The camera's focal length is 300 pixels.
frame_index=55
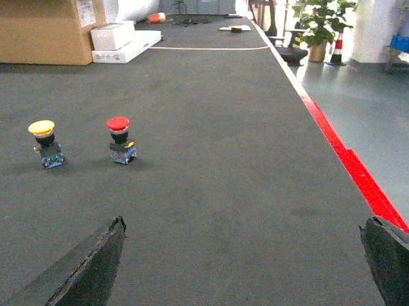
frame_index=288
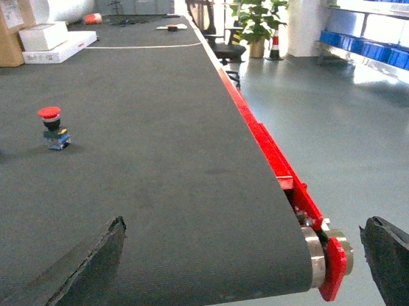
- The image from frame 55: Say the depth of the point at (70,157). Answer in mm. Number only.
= 565
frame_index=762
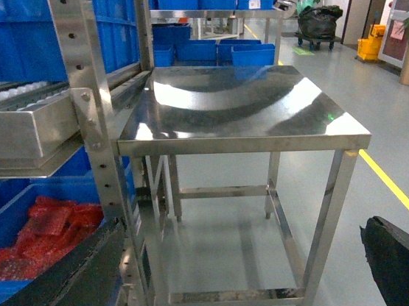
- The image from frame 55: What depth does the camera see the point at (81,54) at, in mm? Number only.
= 1152
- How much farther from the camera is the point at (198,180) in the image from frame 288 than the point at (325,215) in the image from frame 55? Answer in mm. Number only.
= 84
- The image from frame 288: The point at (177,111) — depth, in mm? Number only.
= 776
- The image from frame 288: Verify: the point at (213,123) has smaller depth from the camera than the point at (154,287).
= no
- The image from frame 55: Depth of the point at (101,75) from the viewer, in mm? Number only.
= 1055
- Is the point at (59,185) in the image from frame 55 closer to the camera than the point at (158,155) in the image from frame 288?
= yes
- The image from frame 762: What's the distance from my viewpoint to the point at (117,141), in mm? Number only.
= 613
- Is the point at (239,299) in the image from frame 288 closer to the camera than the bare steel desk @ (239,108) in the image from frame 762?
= yes
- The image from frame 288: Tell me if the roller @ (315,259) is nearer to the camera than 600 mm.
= yes
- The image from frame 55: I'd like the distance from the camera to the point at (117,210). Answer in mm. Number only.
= 433
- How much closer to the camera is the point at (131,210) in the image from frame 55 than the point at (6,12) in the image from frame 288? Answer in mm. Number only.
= 676
